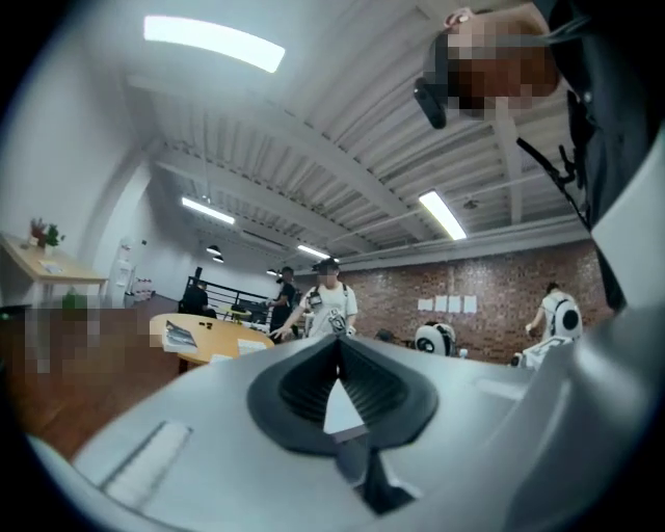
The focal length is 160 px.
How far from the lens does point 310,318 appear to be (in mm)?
3803

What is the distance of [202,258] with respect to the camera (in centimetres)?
380.1

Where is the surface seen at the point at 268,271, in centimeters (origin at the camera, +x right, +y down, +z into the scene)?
(-192.8, 36.3, 447.4)

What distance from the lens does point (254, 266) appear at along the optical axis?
14.693ft

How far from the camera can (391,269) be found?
363.3 centimetres

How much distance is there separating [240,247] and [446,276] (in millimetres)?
5281

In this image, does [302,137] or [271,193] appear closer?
[302,137]

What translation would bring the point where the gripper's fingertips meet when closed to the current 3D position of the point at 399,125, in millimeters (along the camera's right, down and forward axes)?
(639, -1370, 1078)

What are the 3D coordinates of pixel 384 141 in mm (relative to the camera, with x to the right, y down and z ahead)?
(555, -1267, 1410)

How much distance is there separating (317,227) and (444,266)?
2.600 meters

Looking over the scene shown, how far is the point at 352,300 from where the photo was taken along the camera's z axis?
1433mm

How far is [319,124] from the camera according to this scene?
4.429ft

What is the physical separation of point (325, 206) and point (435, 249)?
2.259 meters

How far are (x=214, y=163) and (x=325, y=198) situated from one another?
79.48 inches

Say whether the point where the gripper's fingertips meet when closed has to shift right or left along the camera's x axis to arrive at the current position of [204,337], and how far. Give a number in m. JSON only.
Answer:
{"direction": "left", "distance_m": 0.889}

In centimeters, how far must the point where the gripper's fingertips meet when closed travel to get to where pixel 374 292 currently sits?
390.1

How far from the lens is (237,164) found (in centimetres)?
202.6

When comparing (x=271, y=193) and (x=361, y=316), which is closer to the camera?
(x=271, y=193)

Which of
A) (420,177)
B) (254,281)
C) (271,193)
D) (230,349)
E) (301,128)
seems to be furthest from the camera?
(254,281)

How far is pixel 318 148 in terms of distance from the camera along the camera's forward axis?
141.6cm

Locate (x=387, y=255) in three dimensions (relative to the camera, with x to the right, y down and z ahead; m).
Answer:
(1.276, -0.107, 3.611)

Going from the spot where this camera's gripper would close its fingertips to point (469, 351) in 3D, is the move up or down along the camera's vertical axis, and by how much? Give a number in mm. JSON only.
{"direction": "down", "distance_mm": 1419}

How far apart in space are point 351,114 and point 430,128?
0.785 m

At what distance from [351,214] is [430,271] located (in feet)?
6.379

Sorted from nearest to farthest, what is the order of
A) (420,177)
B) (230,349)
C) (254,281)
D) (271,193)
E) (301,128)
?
(230,349) → (301,128) → (420,177) → (271,193) → (254,281)

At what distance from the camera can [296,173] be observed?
211.1cm

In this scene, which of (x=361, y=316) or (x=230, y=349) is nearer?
(x=230, y=349)
